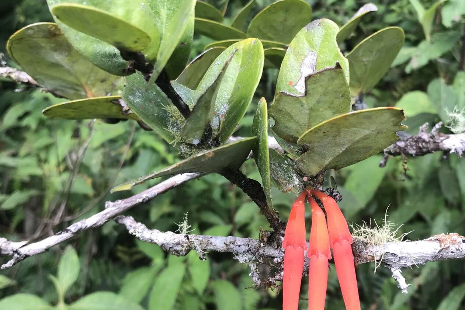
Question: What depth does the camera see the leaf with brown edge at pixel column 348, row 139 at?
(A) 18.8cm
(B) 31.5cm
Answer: A

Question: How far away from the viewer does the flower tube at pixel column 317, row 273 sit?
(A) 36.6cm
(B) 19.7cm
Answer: B

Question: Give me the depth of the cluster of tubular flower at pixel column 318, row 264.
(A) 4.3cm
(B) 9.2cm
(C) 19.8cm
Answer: C

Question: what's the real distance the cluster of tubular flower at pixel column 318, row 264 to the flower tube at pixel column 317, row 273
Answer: 0.3cm

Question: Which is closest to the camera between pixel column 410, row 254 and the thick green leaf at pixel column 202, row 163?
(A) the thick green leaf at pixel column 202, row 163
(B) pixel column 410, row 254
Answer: A

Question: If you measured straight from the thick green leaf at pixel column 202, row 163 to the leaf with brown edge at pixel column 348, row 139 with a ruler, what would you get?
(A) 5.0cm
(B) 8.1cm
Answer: A

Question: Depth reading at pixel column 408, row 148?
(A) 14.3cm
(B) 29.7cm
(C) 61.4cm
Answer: B

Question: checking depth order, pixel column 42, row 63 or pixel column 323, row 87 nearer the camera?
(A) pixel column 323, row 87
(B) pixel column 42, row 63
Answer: A

